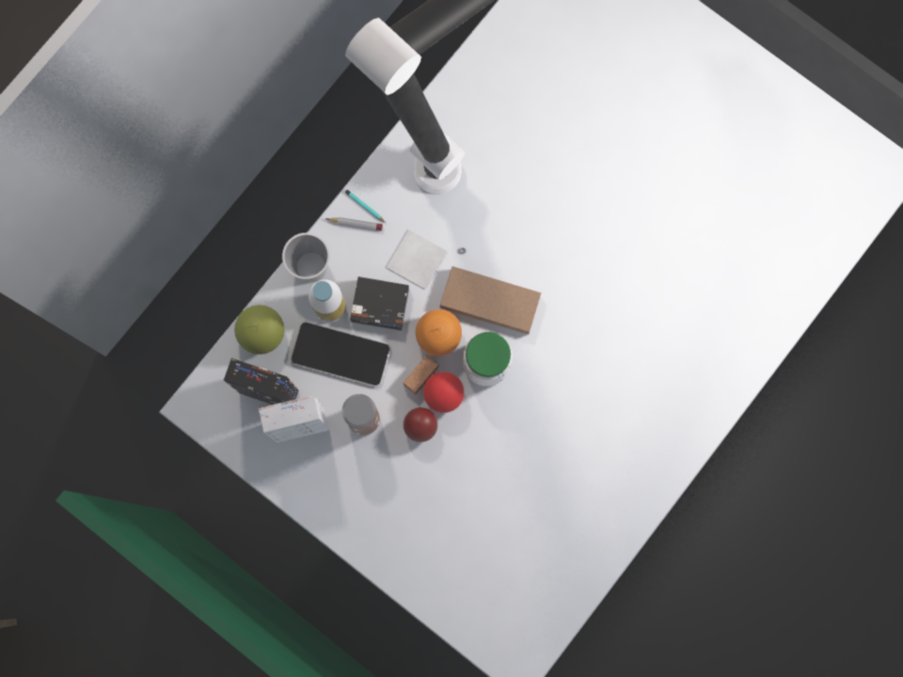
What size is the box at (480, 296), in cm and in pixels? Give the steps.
Real size ≈ 15.1 cm
Edge pixels: (446, 286), (534, 313)
Size in the image = √((534 − 446)² + (313 − 286)²) = 92 px
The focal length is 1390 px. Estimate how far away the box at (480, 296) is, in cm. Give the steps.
Distance from the camera = focal length × real size / size in the image = 1390 × 15.1 / 92 = 228.1 cm
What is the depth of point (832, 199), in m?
2.340
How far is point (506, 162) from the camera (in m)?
2.350
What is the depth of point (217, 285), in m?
3.061
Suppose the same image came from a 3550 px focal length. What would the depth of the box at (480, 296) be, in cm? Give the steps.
Distance from the camera = focal length × real size / size in the image = 3550 × 15.1 / 92 = 582.7 cm
